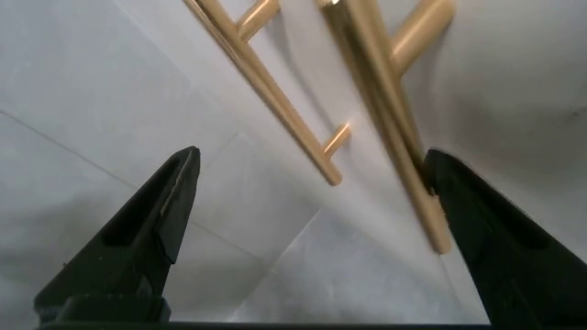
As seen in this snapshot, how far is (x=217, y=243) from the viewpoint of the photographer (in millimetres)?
715

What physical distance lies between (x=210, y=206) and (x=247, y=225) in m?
0.13

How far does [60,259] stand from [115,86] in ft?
1.06

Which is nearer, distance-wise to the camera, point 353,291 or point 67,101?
point 67,101

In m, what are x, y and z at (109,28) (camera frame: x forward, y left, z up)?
(0.412, 0.251, 0.185)

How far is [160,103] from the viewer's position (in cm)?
49.9

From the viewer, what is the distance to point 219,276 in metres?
0.76

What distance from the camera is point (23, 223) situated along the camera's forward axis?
1.514 ft

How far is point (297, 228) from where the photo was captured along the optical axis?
2.853 ft

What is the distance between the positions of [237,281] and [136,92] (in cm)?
55.5

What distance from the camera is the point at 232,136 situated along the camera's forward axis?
0.62 metres

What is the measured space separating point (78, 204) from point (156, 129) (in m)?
0.18

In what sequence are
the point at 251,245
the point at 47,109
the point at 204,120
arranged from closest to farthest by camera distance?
the point at 47,109 < the point at 204,120 < the point at 251,245

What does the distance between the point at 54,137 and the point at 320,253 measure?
637 millimetres

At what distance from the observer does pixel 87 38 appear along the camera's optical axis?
0.40 metres

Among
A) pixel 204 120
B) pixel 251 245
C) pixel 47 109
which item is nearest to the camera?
pixel 47 109

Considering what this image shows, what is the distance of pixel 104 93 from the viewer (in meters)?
0.44

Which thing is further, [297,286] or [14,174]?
[297,286]

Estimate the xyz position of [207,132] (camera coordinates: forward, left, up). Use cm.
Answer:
(57.9, 16.2, 6.0)

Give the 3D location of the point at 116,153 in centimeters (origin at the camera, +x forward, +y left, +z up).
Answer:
(49.3, 29.0, 1.7)

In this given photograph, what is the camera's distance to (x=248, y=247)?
781 mm

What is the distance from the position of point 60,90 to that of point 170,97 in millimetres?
148

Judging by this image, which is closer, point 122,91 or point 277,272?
point 122,91
